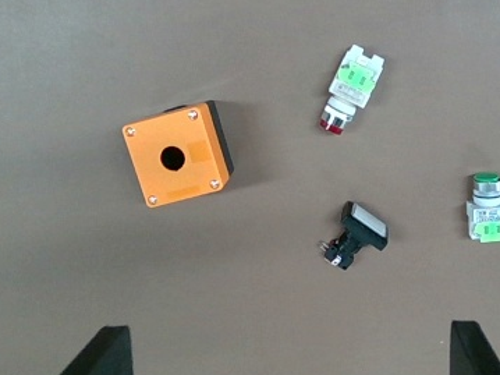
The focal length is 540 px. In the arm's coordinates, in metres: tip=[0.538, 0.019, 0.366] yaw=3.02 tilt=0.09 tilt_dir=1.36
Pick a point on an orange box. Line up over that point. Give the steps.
Orange box: at (177, 147)
Where the gripper would land: (321, 126)
Gap right in the image ≈ -0.124 m
Gap up in the image ≈ -0.006 m
Image right, in the arm's axes = (cos(yaw), sin(yaw)) = (cos(3.02), sin(3.02)) = (-0.993, 0.121)
Image up, in the arm's axes = (-sin(yaw), cos(yaw)) = (-0.121, -0.993)
Move = gap right × image right + gap up × image up = -0.124 × (-0.993, 0.121) + (-0.006) × (-0.121, -0.993) = (0.124, -0.009) m
New position = tip + move = (0.538, 0.019) + (0.124, -0.009) = (0.662, 0.010) m
Length of the move = √(0.124² + (-0.009)²) = 0.124 m
Lined up already (within 0.02 m)? 0.124 ≥ 0.02, so no
